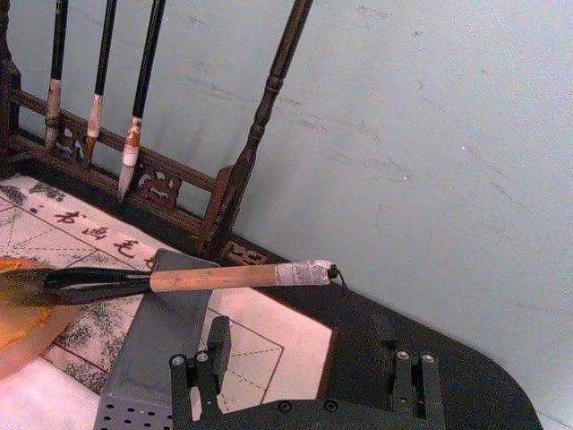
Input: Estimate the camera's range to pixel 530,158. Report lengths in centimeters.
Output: It's about 34.3cm away.
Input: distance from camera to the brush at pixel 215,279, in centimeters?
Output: I'd estimate 21.5cm.
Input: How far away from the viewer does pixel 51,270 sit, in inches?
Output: Around 8.7in.
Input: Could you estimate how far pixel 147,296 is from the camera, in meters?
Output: 0.230m, roughly.
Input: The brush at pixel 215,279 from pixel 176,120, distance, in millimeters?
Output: 283mm
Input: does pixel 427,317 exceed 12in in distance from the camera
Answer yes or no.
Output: yes
